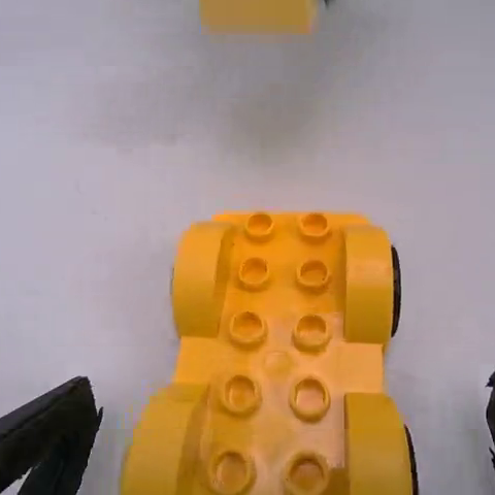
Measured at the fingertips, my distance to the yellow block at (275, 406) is 0.4 centimeters.
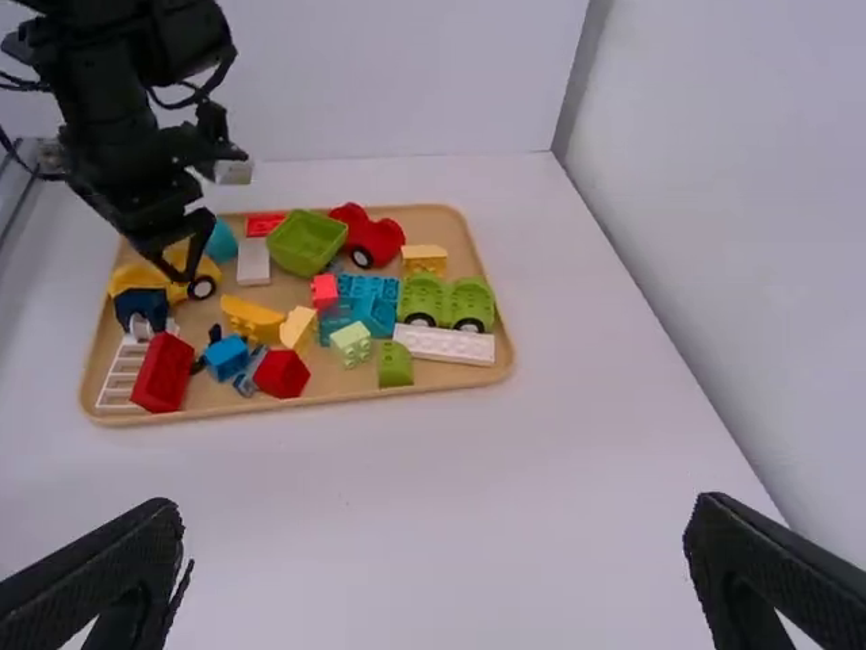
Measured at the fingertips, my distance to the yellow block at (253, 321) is 40.9 centimeters.
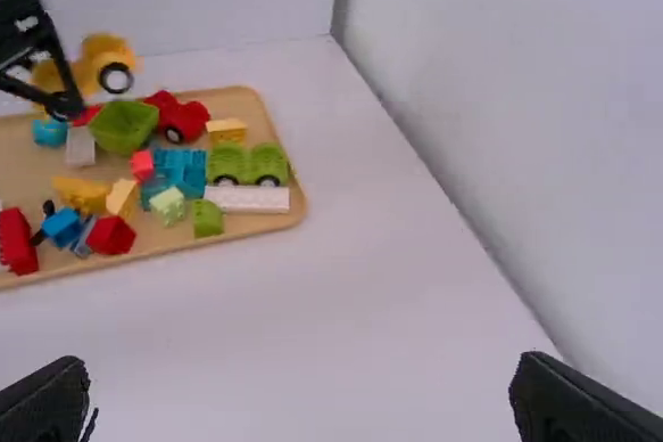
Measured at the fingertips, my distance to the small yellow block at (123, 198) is 42.0 centimeters.
